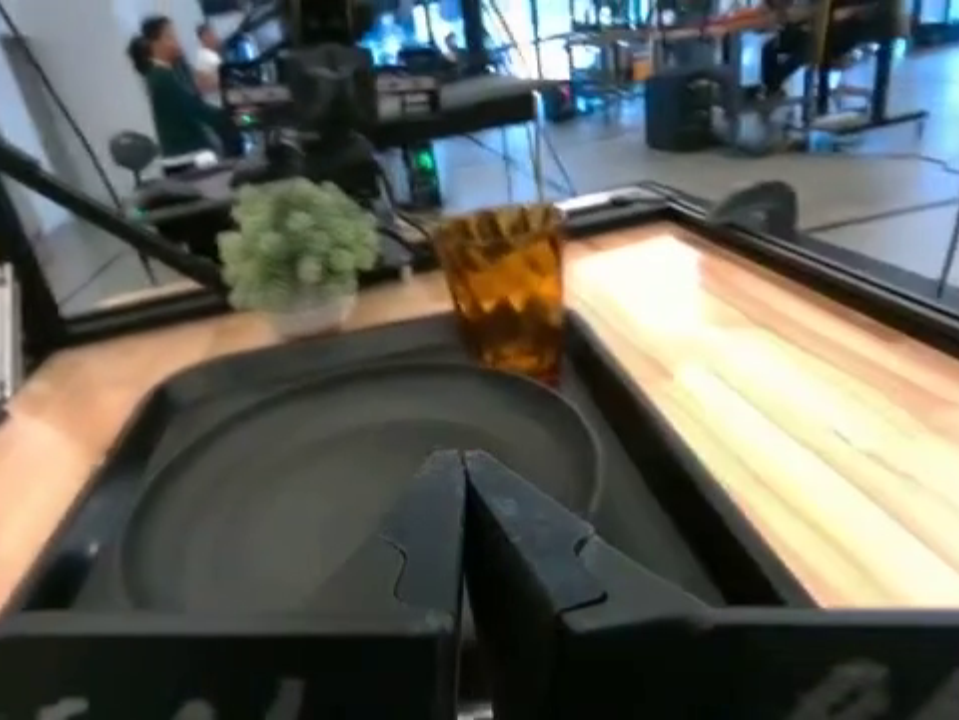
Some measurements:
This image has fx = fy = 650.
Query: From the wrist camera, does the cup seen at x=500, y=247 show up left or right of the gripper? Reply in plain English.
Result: Horizontally, the cup seen at x=500, y=247 is offset from the gripper to the right.
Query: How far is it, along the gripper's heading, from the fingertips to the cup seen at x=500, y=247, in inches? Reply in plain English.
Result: The approach depth from the fingertips to the cup seen at x=500, y=247 is about 12.9 in.
